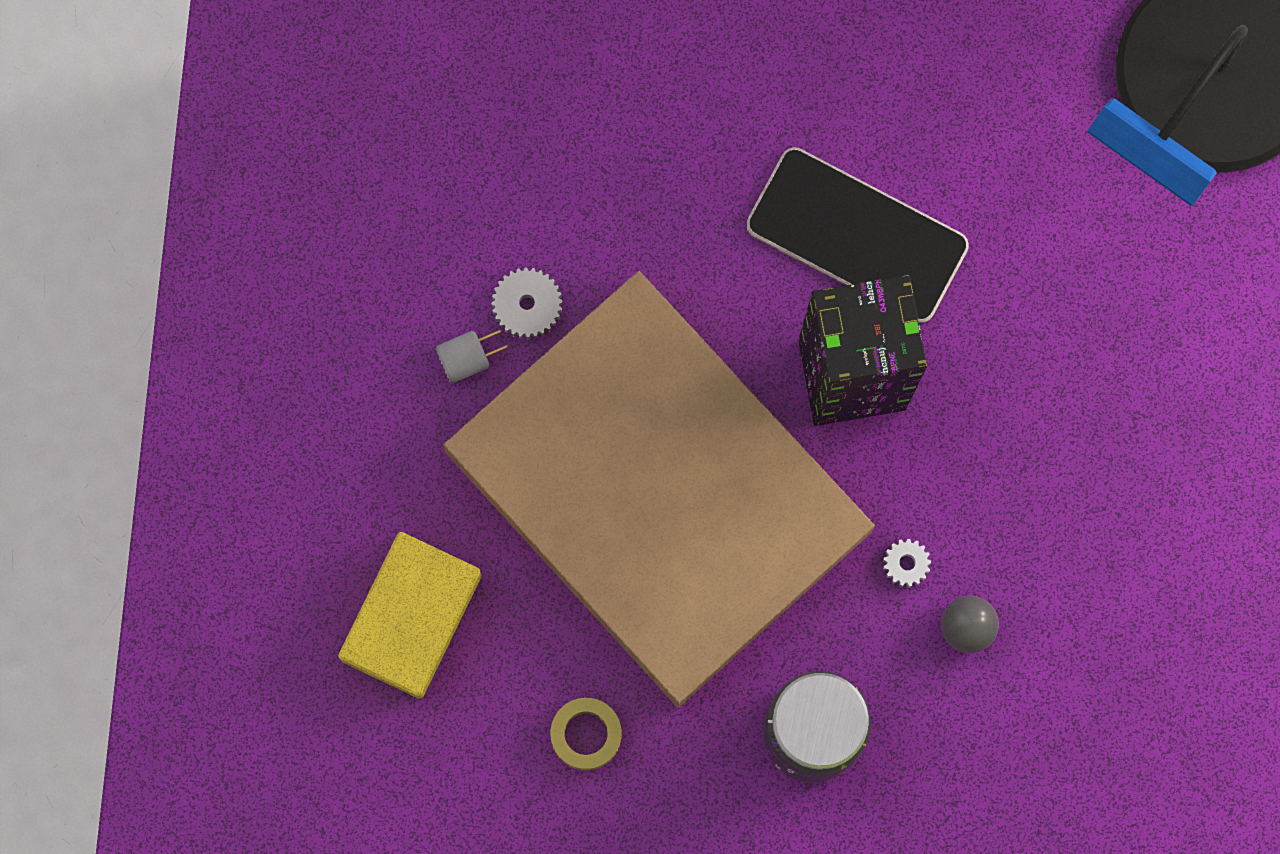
In this image, the depth of the spot at pixel <669, 568> is roughly 2.82 m.
The actual distance between the gear at <912, 553> and the box at <658, 488> is close to 0.20 m.
As far as I can tell, the phone at <854, 230> is 2.90 m from the camera.
Measured from the camera, the sponge at <410, 615> is 2.82 m away.
In camera coordinates, the gear at <912, 553> has a depth of 2.86 m.
The box at <658, 488> is at a depth of 2.83 m.
From the lens, the spot at pixel <761, 458> is about 2.84 m away.
From the viewpoint of this photo, the spot at pixel <693, 501> is 2.83 m away.
